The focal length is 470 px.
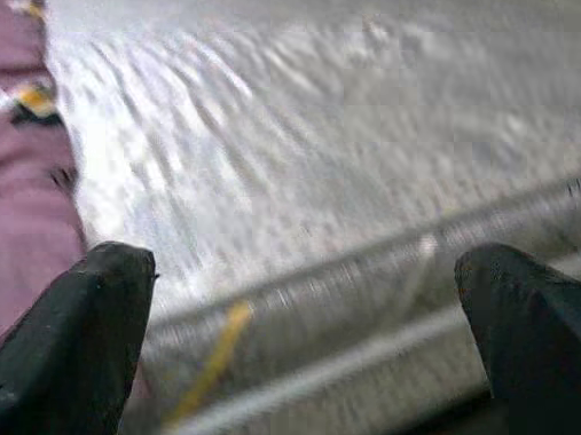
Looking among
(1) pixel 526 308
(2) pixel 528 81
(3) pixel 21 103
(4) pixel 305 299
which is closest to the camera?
(1) pixel 526 308

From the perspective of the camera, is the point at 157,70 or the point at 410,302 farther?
the point at 157,70

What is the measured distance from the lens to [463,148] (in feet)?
1.429

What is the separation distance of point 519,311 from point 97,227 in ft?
1.047

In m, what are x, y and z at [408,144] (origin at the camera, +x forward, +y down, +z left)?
(0.441, -0.067, -0.110)

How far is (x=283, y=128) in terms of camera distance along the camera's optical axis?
0.473m

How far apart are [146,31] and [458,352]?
68.8 centimetres

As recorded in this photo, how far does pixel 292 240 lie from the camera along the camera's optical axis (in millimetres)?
330

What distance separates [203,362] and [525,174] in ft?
0.996

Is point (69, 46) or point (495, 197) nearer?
point (495, 197)

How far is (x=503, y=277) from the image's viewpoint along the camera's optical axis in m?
0.085

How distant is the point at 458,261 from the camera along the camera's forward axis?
0.347 ft

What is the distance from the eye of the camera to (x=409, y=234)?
335 millimetres

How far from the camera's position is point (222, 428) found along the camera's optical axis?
290 millimetres

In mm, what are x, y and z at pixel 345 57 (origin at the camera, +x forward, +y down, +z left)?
(644, -217, -75)

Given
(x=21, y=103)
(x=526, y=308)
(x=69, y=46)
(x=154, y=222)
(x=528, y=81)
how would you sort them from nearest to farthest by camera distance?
(x=526, y=308) → (x=154, y=222) → (x=21, y=103) → (x=528, y=81) → (x=69, y=46)

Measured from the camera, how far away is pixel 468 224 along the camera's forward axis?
347 millimetres

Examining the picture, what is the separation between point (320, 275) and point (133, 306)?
0.224 m

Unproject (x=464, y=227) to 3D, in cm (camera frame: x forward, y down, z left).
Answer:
(34.5, 0.7, -12.7)

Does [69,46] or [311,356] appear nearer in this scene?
[311,356]

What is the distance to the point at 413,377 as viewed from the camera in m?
0.365

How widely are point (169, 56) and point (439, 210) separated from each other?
0.473 metres

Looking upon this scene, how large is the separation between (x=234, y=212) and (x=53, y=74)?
0.418 metres
